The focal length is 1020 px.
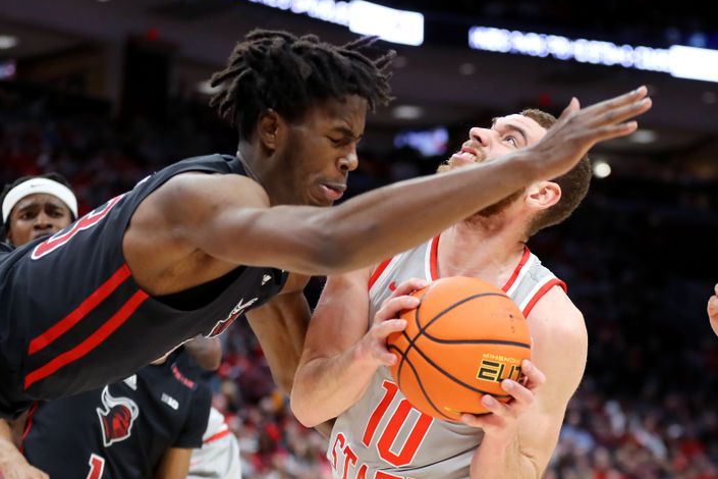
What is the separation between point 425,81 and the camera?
22.3 metres

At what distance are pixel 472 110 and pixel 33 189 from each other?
19645 mm

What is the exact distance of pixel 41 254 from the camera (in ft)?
9.50

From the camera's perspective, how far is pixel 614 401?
17018mm

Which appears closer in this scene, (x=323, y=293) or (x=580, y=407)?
(x=323, y=293)

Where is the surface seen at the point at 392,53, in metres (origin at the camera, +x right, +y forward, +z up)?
(0.11, 3.18, 0.58)

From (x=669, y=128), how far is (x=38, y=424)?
2211cm

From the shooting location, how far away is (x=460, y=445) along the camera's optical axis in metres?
3.25

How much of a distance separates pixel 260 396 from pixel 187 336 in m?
9.58

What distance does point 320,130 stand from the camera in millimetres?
2787

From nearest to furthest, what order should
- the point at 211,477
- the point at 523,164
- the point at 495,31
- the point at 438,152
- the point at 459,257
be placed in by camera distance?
the point at 523,164, the point at 459,257, the point at 211,477, the point at 495,31, the point at 438,152

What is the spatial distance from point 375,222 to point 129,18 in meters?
17.5

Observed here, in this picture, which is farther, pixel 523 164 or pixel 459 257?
pixel 459 257

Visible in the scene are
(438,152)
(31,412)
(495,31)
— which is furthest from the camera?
(438,152)

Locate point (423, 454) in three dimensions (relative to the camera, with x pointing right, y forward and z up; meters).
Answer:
(0.20, 3.25, -0.68)

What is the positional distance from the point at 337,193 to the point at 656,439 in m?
13.9

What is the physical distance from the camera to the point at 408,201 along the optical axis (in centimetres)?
233

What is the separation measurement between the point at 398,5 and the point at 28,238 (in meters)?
15.9

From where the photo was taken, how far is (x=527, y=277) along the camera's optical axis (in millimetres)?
3358

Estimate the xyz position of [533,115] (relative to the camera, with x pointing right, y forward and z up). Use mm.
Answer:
(596, 3477, 424)

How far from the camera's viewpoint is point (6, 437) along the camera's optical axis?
3796 mm

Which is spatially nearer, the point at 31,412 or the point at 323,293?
the point at 323,293

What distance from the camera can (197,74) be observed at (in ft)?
68.9
